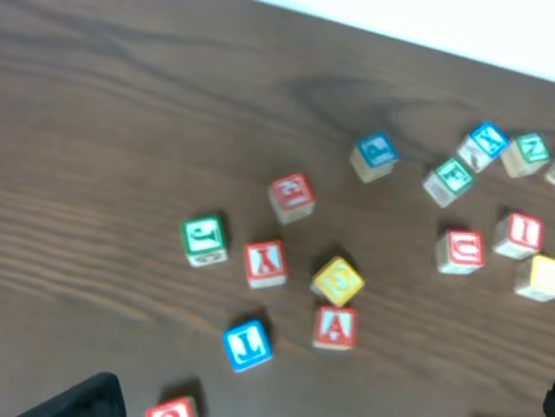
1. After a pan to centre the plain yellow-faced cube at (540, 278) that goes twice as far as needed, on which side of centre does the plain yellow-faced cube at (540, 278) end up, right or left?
Left.
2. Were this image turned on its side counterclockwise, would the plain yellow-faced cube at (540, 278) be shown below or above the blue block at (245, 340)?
Above.
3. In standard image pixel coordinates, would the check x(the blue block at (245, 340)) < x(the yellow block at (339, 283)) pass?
Yes.
